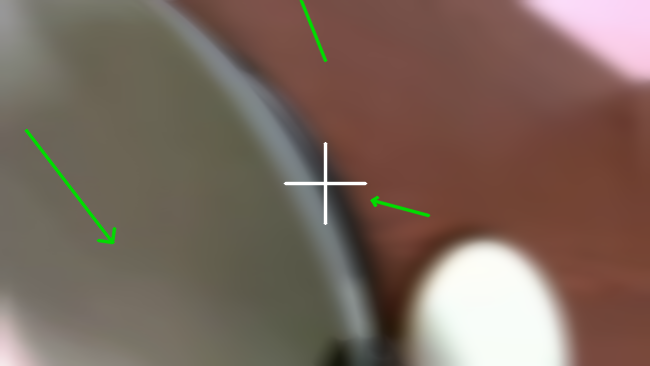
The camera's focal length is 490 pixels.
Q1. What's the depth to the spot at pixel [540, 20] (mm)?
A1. about 620 millimetres

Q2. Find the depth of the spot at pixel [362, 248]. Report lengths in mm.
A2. about 354 millimetres

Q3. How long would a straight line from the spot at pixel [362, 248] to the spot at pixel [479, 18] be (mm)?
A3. about 331 millimetres

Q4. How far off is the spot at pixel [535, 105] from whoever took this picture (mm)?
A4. about 563 millimetres

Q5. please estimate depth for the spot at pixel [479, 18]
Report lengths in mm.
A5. about 542 millimetres

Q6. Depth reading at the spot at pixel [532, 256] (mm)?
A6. about 488 millimetres

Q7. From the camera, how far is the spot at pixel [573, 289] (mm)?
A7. about 513 millimetres

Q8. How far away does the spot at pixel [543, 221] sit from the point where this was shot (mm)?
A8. about 515 millimetres

